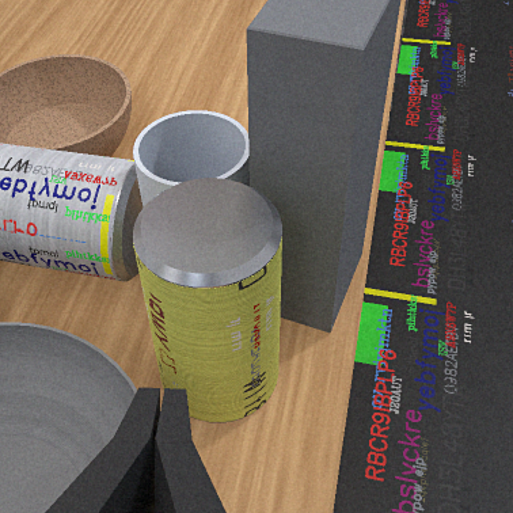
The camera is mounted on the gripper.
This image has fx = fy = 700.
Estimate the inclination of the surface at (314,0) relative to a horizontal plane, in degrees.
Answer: 0°.
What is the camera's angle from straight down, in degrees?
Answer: 41°.
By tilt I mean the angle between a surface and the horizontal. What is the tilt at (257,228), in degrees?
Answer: 0°.
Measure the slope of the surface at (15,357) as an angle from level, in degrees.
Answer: 56°.
